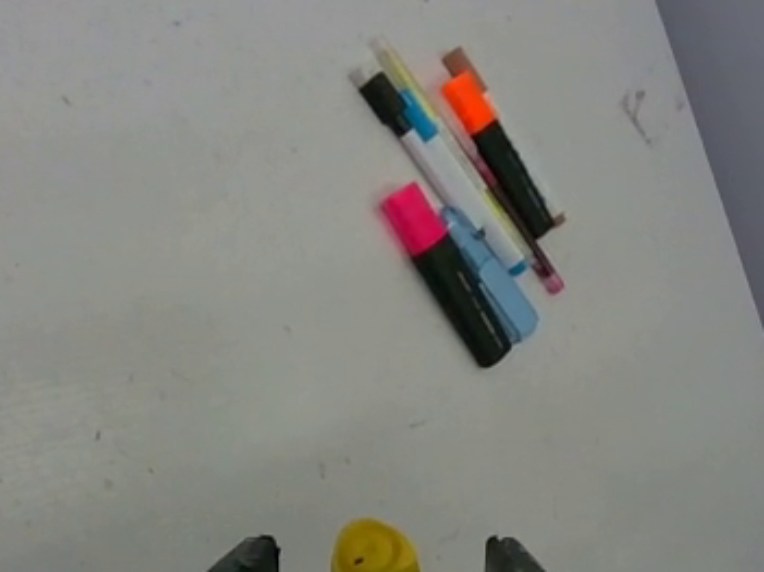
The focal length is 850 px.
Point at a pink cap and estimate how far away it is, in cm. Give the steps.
Pixel: (414, 220)
Edge pixels: (395, 192), (432, 249)
Size in the image = √((432 − 395)² + (249 − 192)²) = 68 px
Real size ≈ 3.4 cm
Depth = focal length × real size ÷ size in the image = 850 × 3.4 ÷ 68 = 42.5 cm
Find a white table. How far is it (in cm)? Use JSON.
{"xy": [55, 209], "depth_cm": 32.6}
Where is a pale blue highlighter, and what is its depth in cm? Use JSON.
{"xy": [495, 286], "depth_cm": 46.9}
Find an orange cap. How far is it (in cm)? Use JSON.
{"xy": [471, 101], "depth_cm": 48.5}
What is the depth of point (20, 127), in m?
0.324
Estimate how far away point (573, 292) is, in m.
0.535
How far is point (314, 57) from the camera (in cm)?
43.2
